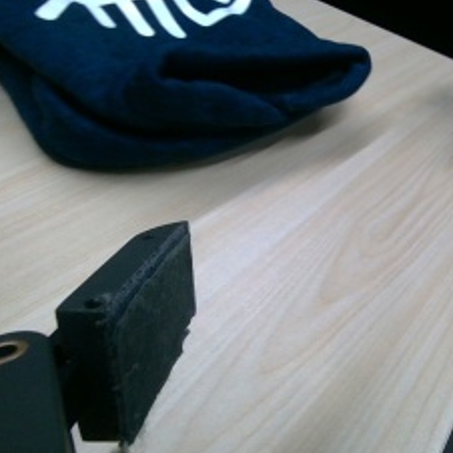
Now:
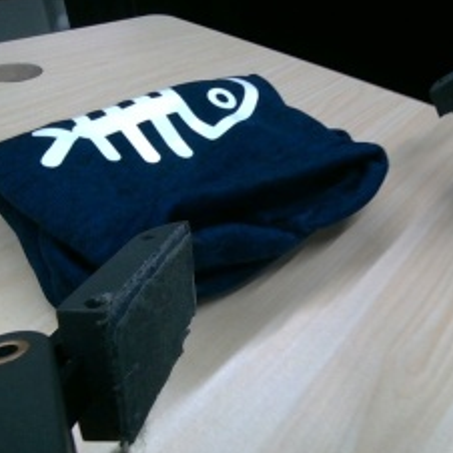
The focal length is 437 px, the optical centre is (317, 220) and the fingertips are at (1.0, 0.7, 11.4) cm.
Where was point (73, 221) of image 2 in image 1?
[68, 65]
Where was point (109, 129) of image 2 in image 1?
[104, 0]
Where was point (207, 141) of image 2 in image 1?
[199, 27]
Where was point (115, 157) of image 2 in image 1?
[109, 24]
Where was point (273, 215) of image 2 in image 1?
[260, 91]
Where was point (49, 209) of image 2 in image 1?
[44, 52]
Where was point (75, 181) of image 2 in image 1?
[70, 34]
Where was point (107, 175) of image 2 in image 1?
[101, 37]
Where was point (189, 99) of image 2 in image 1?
out of view
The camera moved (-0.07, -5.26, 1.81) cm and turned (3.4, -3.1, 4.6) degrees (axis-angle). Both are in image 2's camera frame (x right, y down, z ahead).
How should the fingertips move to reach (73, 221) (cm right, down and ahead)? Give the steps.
In image 1: (68, 65)
Lens distortion: small
With the camera's turn undone = (68, 65) rotated by (-3.4, 3.1, -4.6) degrees = (92, 116)
Disparity in y = 116 - 221 = -105 px
Pixels from centre = 116 - 220 = -104 px
Depth = (focal length · move down - pixels from centre · move ahead) / disparity = (437 · (-5.26) - (-104) · 1.81) / (-105) = (-2298.62 - (-188.24)) / (-105) = -2110.38 / (-105) = 20.1 cm
Right of the camera = (x - centre x) · depth / focal length = (73 - 317) · 20.1 / 437 = -11.2 cm
Down from the camera = (y - centre y) · depth / focal length = (221 - 220) · 20.1 / 437 = 0.0 cm
From the fingertips = (right, down, depth) - fingertips = (-11.2, 0.0, 20.1) - (1.0, 0.7, 11.4) = (-12.2, -0.7, 8.7) cm
Between the fingers? no
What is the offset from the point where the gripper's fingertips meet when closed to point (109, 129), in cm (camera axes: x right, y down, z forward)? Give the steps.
In image 1: (104, 0)
Lens distortion: small
With the camera's turn undone = (104, 0) rotated by (-3.4, 3.1, -4.6) degrees = (123, 52)
Disparity in y = 52 - 129 = -77 px
Pixels from centre = 52 - 220 = -168 px
Depth = (focal length · move down - pixels from centre · move ahead) / disparity = (437 · (-5.26) - (-168) · 1.81) / (-77) = (-2298.62 - (-304.08)) / (-77) = -1994.54 / (-77) = 25.9 cm
Right of the camera ≈ -12.5 cm
Down from the camera ≈ -5.5 cm
From the fingertips = (right, down, depth) - fingertips = (-12.5, -5.5, 25.9) - (1.0, 0.7, 11.4) = (-13.5, -6.2, 14.5) cm
Between the fingers? no
